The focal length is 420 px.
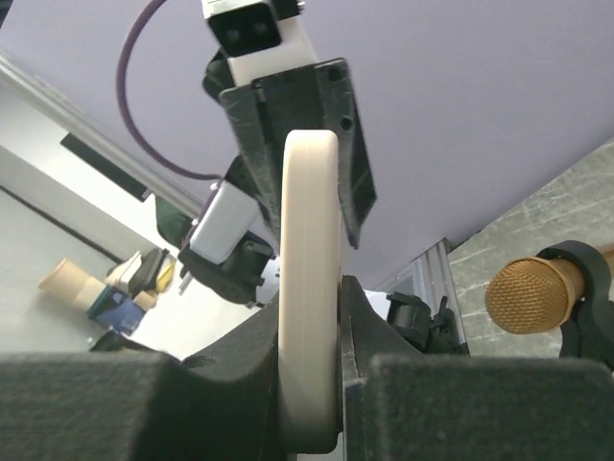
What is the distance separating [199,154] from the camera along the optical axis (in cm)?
82.4

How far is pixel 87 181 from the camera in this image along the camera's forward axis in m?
3.185

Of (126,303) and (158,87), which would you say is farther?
(126,303)

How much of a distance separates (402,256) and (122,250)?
114.61 inches

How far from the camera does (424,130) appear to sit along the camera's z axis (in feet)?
2.438

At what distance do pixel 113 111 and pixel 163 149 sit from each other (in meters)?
0.107

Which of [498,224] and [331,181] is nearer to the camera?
[331,181]

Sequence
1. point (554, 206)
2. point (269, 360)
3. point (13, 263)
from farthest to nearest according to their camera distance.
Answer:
1. point (13, 263)
2. point (554, 206)
3. point (269, 360)

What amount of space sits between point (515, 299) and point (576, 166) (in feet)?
1.937

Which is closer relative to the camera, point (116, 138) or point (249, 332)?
point (249, 332)

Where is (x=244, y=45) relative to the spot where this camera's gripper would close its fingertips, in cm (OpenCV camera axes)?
(-4.6, -13.4, 11.5)

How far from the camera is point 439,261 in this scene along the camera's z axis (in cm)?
83.5

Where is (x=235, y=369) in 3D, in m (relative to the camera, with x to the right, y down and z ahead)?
(-0.011, 0.022, 0.068)

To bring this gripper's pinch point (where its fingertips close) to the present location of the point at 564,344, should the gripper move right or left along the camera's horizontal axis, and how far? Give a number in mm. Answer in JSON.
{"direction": "right", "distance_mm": 183}

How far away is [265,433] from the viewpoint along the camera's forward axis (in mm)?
69

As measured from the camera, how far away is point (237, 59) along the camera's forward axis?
0.272 metres

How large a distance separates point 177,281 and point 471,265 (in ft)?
8.842

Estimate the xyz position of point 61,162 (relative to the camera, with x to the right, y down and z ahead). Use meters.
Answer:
(-1.770, -0.491, 3.155)

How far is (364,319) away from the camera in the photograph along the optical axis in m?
0.098

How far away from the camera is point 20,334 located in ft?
8.789

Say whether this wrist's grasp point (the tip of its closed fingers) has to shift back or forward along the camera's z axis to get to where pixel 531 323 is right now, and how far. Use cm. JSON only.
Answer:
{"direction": "forward", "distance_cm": 8.6}

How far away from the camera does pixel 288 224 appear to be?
8.9 cm

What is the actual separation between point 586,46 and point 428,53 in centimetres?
25.2

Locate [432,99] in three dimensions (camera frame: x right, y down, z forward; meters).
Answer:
(0.220, -0.229, 0.710)

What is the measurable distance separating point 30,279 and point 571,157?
3200 millimetres

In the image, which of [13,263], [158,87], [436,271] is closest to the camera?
[158,87]

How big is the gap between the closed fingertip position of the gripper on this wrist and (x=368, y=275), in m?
0.821
